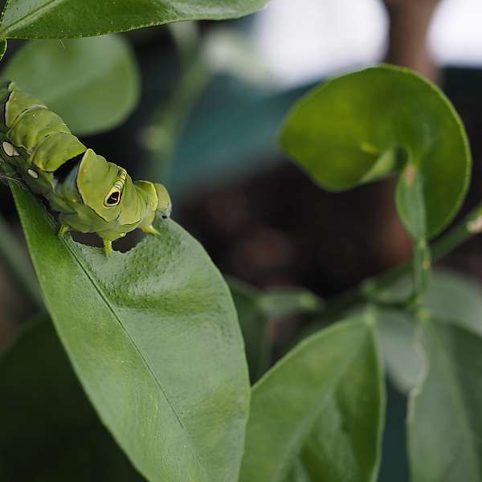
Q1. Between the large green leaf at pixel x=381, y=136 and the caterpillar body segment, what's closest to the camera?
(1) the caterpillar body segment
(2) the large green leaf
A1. 1

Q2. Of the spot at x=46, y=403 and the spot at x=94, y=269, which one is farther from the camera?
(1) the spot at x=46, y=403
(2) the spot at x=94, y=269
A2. 1

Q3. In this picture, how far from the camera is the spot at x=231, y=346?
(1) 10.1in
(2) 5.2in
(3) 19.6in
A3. 2

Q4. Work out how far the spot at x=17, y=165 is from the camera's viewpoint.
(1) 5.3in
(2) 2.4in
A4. 1

